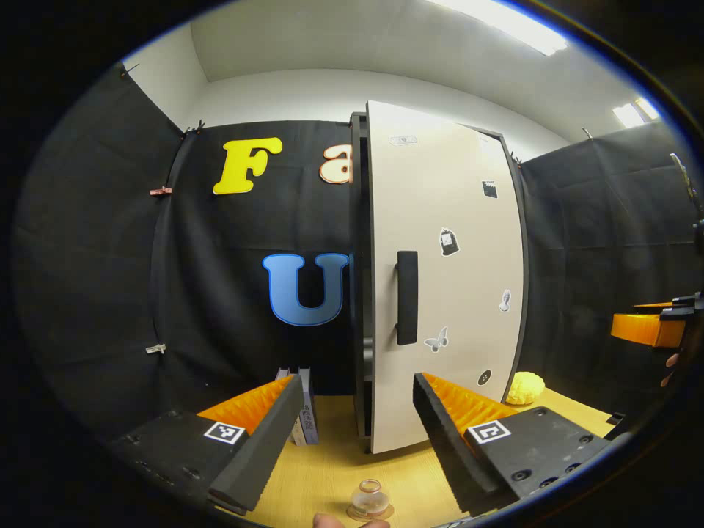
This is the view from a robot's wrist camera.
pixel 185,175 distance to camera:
0.786 m.
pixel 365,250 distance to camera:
0.412 m.
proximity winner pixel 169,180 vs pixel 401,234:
Pixel 401,234.
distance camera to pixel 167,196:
0.749 m.
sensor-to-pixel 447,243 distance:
0.395 m.
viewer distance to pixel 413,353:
0.382 m.
